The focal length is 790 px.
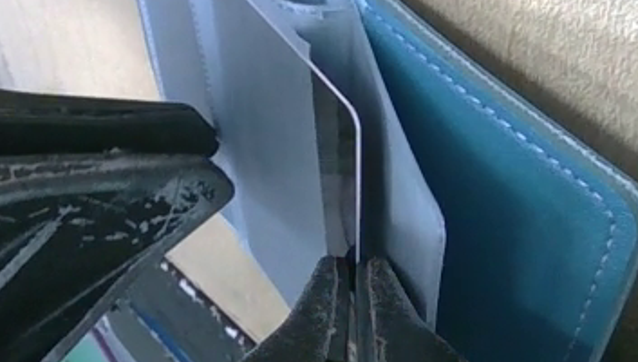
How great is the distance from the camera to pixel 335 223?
152 mm

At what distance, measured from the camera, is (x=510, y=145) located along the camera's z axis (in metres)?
0.11

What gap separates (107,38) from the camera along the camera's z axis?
27.5 cm

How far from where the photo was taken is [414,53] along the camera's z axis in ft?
0.40

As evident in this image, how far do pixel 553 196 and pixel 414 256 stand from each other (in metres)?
0.03

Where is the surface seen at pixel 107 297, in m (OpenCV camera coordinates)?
(-0.045, 0.025, 0.172)

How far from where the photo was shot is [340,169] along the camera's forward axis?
0.14 m

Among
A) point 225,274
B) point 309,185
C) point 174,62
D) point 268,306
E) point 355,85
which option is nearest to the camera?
point 355,85

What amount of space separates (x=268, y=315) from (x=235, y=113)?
10.4 centimetres

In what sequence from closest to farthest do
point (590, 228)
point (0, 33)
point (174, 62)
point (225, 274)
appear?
point (590, 228) → point (174, 62) → point (225, 274) → point (0, 33)

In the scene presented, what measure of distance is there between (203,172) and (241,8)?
0.116 feet

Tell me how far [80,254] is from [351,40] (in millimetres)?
76

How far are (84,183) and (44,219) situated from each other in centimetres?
1.1

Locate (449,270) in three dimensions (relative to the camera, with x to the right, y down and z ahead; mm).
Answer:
(23, 16, 139)

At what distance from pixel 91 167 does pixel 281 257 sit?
0.170ft

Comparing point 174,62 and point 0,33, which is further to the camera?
point 0,33

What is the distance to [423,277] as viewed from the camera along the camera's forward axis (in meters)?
0.13

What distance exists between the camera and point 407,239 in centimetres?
12.9

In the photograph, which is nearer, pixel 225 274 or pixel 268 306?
pixel 268 306

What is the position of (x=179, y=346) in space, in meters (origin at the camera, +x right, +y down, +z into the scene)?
(-0.065, 0.078, 0.371)

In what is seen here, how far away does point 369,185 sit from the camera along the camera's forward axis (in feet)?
0.45

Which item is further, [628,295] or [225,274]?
[225,274]

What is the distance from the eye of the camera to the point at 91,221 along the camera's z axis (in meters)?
0.16
